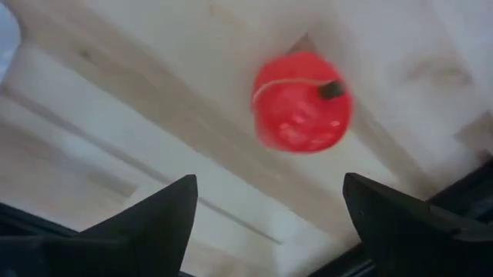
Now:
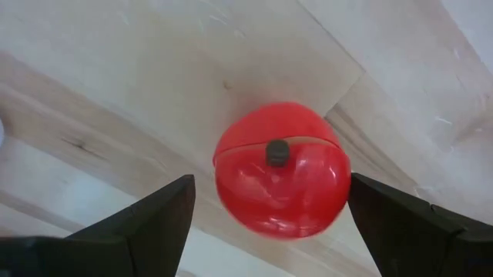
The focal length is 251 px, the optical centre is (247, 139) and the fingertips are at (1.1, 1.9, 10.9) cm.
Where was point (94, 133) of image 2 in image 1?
[97, 45]
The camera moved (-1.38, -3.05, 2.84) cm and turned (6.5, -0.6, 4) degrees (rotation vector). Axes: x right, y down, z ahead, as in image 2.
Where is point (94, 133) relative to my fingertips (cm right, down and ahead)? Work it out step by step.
In image 1: (97, 45)
Lens distortion: small
With the camera's turn undone = (97, 45) rotated by (-6.5, 0.6, -4) degrees = (100, 87)
Shift in y = 87 - 133 = -46 px
Pixels from centre = 87 - 139 = -52 px
Depth = (focal length * move down - pixels from centre * move ahead) / shift = (251 * (-3.05) - (-52) * 2.84) / (-46) = (-765.55 - (-147.68)) / (-46) = -617.87 / (-46) = 13.4 cm
Right of the camera = (x - centre x) * depth / focal length = (94 - 247) * 13.4 / 251 = -8.2 cm
Down from the camera = (y - centre y) * depth / focal length = (133 - 139) * 13.4 / 251 = -0.3 cm
Offset = (right, down, depth) - fingertips = (-8.2, -0.3, 13.4) - (1.1, 1.9, 10.9) = (-9.3, -2.2, 2.5) cm
Between the fingers? no
